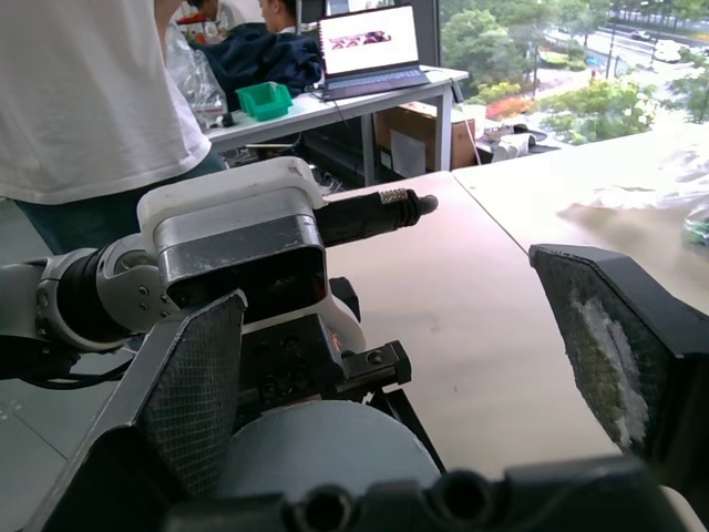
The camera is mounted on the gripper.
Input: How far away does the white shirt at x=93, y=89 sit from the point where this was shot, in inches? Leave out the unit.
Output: 27.5
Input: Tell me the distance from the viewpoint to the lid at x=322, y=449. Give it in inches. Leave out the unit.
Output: 3.7
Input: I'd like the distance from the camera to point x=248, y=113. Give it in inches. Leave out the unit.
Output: 48.4
